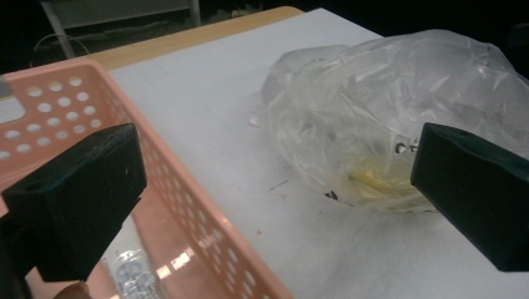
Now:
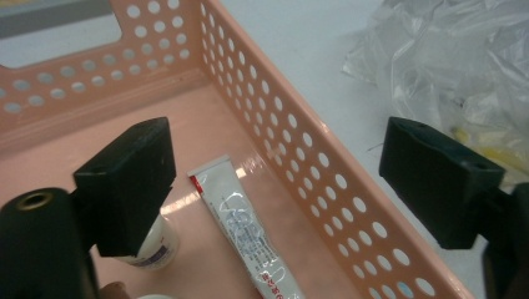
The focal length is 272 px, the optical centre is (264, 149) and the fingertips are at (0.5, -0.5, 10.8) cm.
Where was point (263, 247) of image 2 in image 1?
[151, 294]
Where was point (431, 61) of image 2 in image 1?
[302, 106]
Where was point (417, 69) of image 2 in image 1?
[295, 113]
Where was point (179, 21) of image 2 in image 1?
[84, 96]
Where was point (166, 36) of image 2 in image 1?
[73, 109]
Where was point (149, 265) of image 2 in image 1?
out of view
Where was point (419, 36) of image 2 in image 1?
[290, 87]
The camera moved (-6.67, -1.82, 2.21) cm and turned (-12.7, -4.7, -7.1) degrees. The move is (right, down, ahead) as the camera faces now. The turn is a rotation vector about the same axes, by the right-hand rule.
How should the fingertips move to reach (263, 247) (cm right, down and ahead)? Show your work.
Same point in image 1: (151, 294)
Lens distortion: small
Without the rotation = (151, 294) rotated by (12.7, 4.7, 7.1) degrees = (173, 209)
Parallax in x = 173 - 263 = -90 px
Pixels from centre = 173 - 264 = -91 px
Depth = (focal length * move right - pixels from centre * move ahead) / parallax = (272 * (-6.67) - (-91) * 2.21) / (-90) = (-1814.24 - (-201.11)) / (-90) = -1613.13 / (-90) = 17.9 cm
Right of the camera = (x - centre x) * depth / focal length = (263 - 264) * 17.9 / 272 = -0.1 cm
Down from the camera = (y - centre y) * depth / focal length = (247 - 149) * 17.9 / 272 = 6.4 cm
Offset = (right, down, depth) - fingertips = (-0.1, 6.4, 17.9) - (0.5, -0.5, 10.8) = (-0.6, 6.9, 7.1) cm
Between the fingers? no
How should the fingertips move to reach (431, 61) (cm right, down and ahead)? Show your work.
Same point in image 1: (302, 106)
Lens distortion: small
Without the rotation = (302, 106) rotated by (12.7, 4.7, 7.1) degrees = (338, 47)
Parallax in x = 338 - 431 = -93 px
Pixels from centre = 338 - 264 = 74 px
Depth = (focal length * move right - pixels from centre * move ahead) / parallax = (272 * (-6.67) - 74 * 2.21) / (-93) = (-1814.24 - 163.54) / (-93) = -1977.78 / (-93) = 21.3 cm
Right of the camera ~ 13.2 cm
Down from the camera ~ -7.0 cm
Offset = (right, down, depth) - fingertips = (13.2, -7.0, 21.3) - (0.5, -0.5, 10.8) = (12.7, -6.5, 10.5) cm
Between the fingers? no
